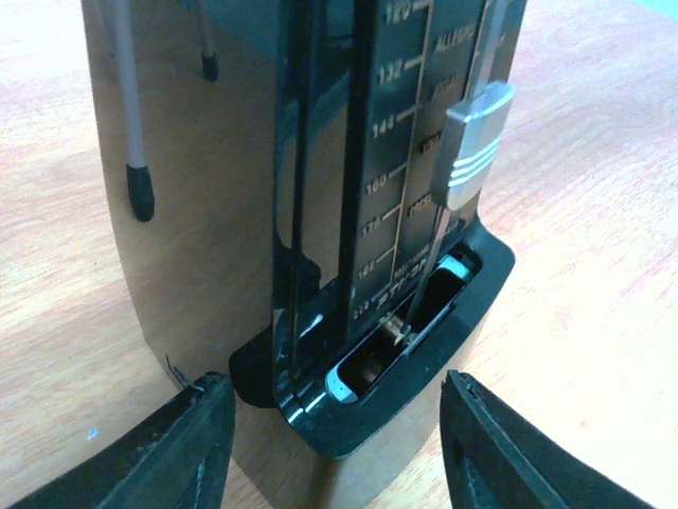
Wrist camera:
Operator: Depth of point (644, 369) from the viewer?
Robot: roughly 17.5 centimeters
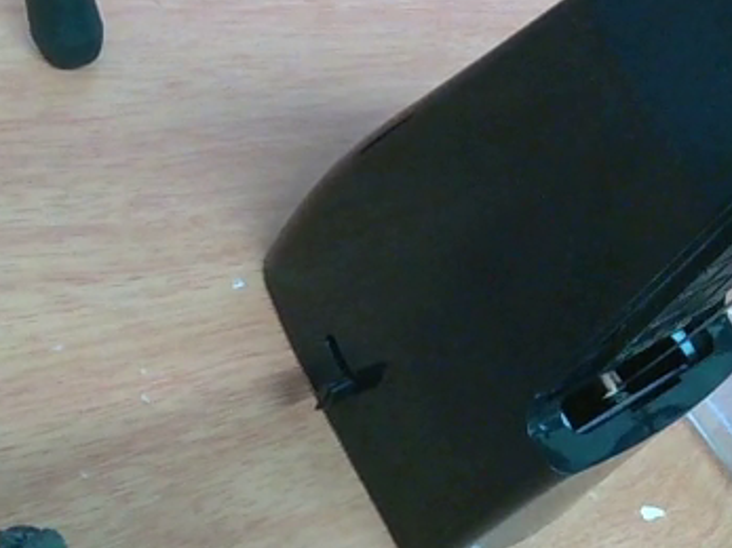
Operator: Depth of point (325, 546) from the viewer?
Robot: roughly 21.3 centimeters
